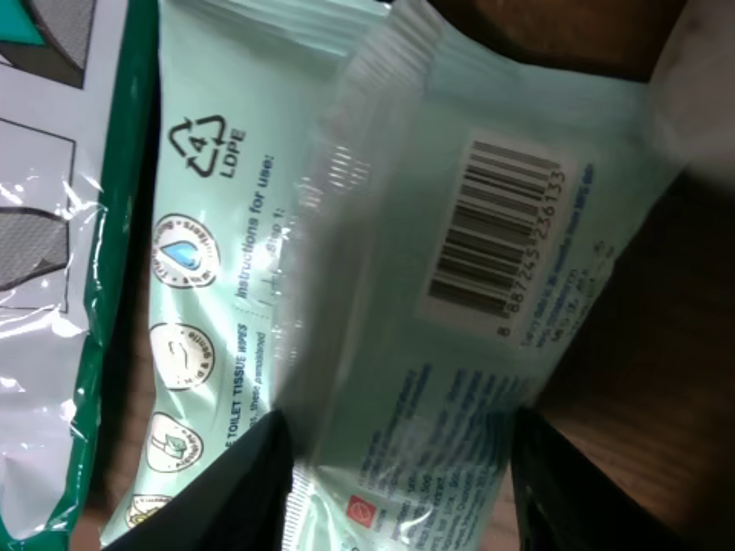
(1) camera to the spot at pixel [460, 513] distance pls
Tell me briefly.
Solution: The camera sees the spot at pixel [460, 513] at a depth of 9.3 cm.
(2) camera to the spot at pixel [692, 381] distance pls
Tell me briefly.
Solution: The camera sees the spot at pixel [692, 381] at a depth of 9.3 cm.
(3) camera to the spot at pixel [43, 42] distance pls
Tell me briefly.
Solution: The camera sees the spot at pixel [43, 42] at a depth of 8.4 cm.
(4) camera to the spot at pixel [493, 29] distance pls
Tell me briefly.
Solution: The camera sees the spot at pixel [493, 29] at a depth of 8.4 cm.
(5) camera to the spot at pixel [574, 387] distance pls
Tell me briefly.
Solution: The camera sees the spot at pixel [574, 387] at a depth of 9.9 cm.
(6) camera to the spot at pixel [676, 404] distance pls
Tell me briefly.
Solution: The camera sees the spot at pixel [676, 404] at a depth of 9.5 cm.
